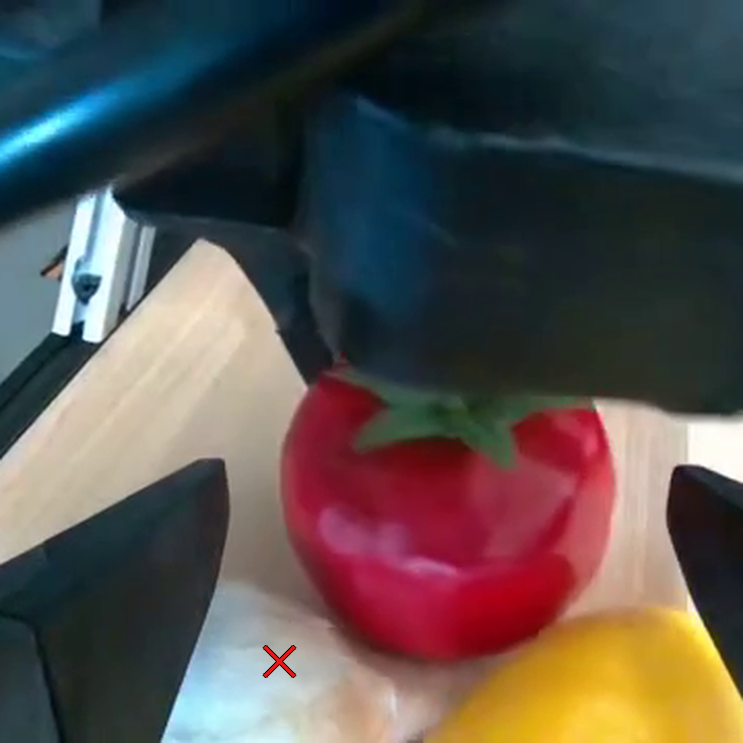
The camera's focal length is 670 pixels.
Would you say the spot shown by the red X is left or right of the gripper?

Left.

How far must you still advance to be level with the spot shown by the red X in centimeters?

1.8 cm.

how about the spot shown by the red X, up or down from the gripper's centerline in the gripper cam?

Down.

